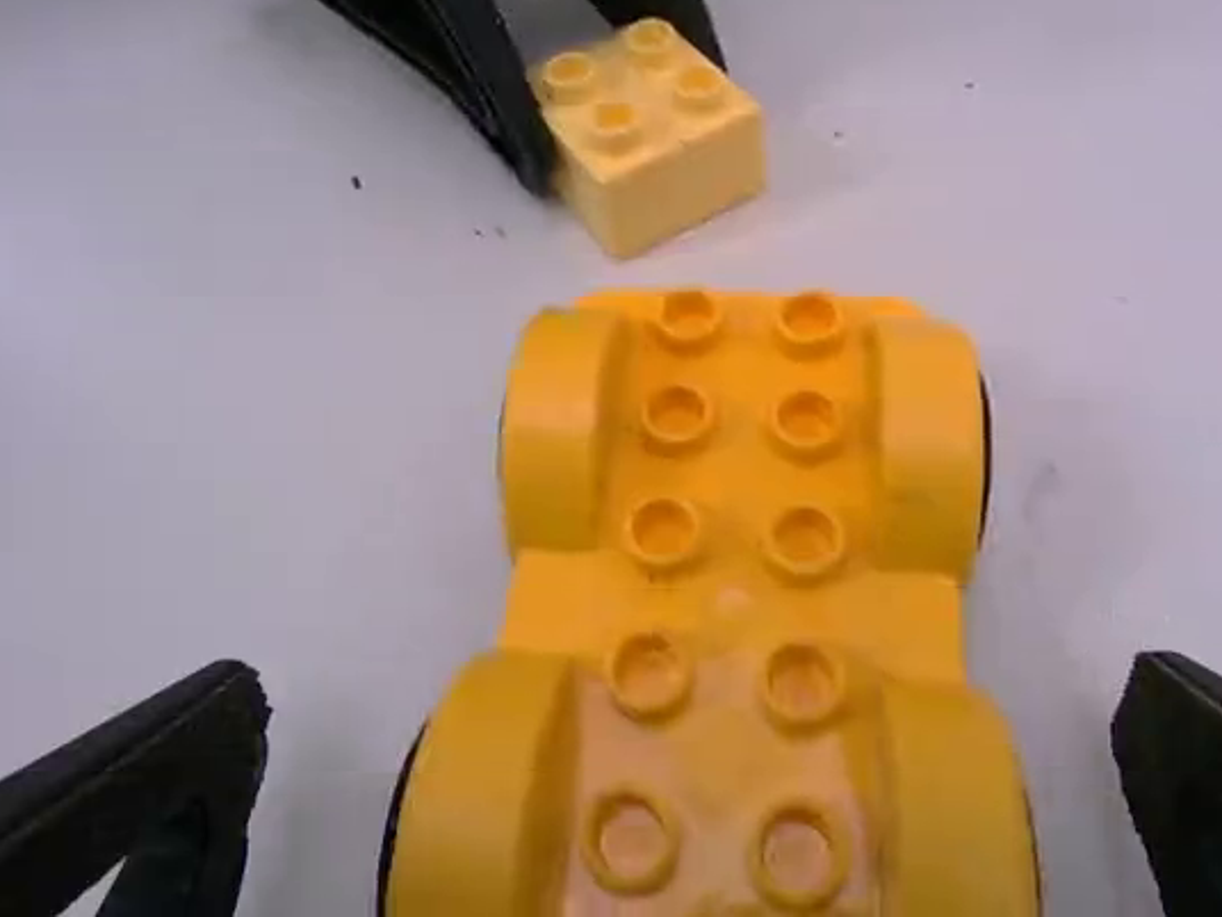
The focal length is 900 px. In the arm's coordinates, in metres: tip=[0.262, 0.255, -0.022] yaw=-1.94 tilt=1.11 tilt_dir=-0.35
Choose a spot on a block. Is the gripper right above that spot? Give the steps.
Block: at (660, 135)
Where the gripper would land: (697, 708)
Gap right in the picture ≈ -0.006 m
Gap up in the picture ≈ 0.095 m
Picture right, in the arm's axes = (cos(yaw), sin(yaw)) = (cos(-1.94), sin(-1.94)) = (-0.361, -0.933)
Picture up, in the arm's axes = (-sin(yaw), cos(yaw)) = (0.933, -0.361)
Move = gap right · picture right + gap up · picture up = -0.006 · (-0.361, -0.933) + 0.095 · (0.933, -0.361) = (0.091, -0.029) m
Goal = tip + move = (0.262, 0.255) + (0.091, -0.029) = (0.353, 0.226) m
Length of the move = √(0.091² + (-0.029)²) = 0.096 m
Lined up (within 0.02 m)? 0.096 ≥ 0.02, so no
